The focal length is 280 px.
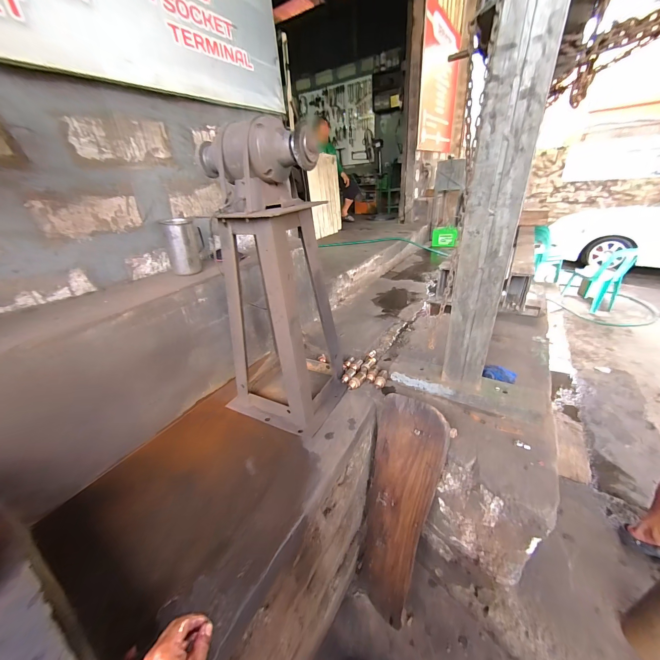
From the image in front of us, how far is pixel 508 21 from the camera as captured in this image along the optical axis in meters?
0.640

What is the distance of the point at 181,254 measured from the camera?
110.1 centimetres

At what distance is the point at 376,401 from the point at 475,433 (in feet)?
1.241

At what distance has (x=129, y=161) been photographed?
0.990m

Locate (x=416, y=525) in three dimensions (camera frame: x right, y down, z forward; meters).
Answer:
(0.318, 0.720, 1.036)

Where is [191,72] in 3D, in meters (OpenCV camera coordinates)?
(-0.523, -0.975, 1.067)

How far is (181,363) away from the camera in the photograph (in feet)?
3.672

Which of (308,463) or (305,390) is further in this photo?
(305,390)

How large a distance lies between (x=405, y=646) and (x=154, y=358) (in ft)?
4.776

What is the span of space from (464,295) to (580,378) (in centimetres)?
199.0

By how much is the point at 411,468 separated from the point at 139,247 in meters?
1.317

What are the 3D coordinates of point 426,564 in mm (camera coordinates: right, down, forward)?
(432, 1055, 1265)

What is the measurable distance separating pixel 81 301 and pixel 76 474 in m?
0.543

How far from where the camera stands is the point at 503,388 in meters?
1.106

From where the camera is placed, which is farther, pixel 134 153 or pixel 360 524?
pixel 360 524

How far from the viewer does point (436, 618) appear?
1.159 metres

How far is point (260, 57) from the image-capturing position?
1.283 m

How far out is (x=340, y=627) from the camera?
114.9cm

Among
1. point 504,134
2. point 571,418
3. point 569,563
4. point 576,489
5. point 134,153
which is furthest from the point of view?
point 571,418

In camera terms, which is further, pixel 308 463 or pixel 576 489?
pixel 576 489

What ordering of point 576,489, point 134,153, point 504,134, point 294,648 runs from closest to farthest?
1. point 504,134
2. point 294,648
3. point 134,153
4. point 576,489

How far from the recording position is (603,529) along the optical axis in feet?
4.265

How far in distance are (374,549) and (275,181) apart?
4.714 ft
